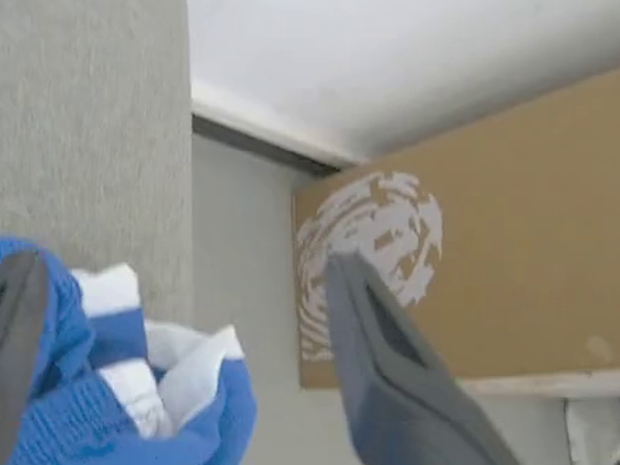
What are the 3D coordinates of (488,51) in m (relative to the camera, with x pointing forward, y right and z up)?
(0.682, 0.165, 0.171)

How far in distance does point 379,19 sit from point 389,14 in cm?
1.1

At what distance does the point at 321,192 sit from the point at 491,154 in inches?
9.47

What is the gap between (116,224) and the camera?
289 millimetres

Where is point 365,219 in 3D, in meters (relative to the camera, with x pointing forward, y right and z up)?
(0.833, 0.061, 0.016)

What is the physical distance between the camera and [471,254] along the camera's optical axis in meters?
0.714

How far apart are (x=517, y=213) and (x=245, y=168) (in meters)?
0.324

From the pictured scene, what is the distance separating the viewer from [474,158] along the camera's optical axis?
72.9 centimetres

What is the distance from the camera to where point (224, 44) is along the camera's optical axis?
639 millimetres

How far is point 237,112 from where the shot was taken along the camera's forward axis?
772mm

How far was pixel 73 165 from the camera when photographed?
279 millimetres

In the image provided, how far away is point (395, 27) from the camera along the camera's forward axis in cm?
63.4

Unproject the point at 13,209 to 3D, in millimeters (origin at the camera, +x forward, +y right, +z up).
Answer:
(250, -113, 8)

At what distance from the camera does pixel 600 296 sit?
61.4 cm

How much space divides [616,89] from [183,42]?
16.54 inches

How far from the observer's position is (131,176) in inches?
11.93

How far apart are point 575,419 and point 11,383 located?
107.1cm
